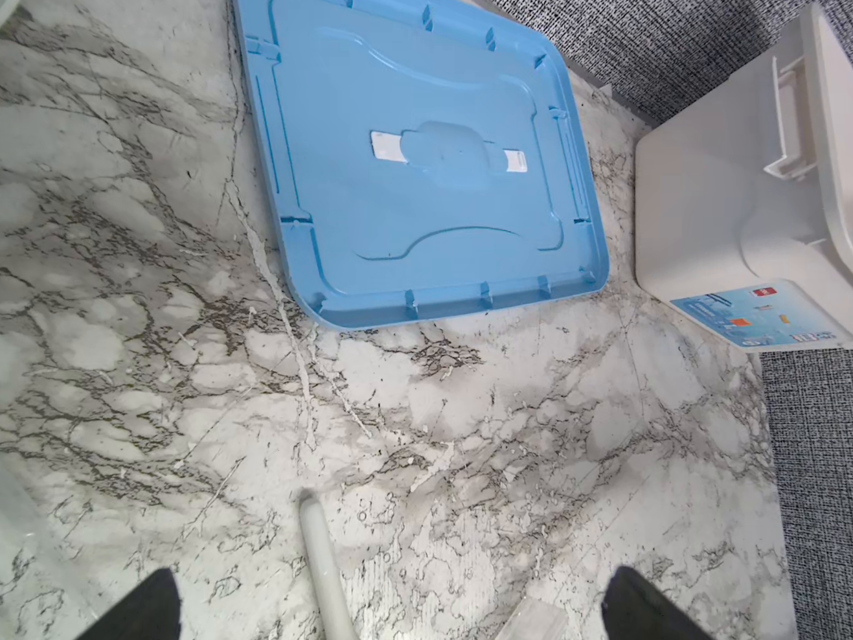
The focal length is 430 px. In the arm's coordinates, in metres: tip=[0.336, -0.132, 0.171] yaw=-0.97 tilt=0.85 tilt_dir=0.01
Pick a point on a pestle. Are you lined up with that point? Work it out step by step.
Pestle: pixel (328, 594)
Spot straight below the gripper: (218, 508)
Offset right in the picture ≈ 0.060 m
Offset up in the picture ≈ -0.046 m
Picture right, in the arm's axes = (cos(yaw), sin(yaw)) = (cos(-0.97), sin(-0.97)) = (0.565, -0.825)
Picture up, in the arm's axes = (-sin(yaw), cos(yaw)) = (0.825, 0.565)
Move = offset right · picture right + offset up · picture up = 0.060 · (0.565, -0.825) + (-0.046) · (0.825, 0.565) = (-0.004, -0.075) m
Goal = tip + move = (0.336, -0.132) + (-0.004, -0.075) = (0.332, -0.207) m
Length of the move = √((-0.004)² + (-0.075)²) = 0.075 m
Lined up (within 0.02 m)? 0.075 ≥ 0.02, so no
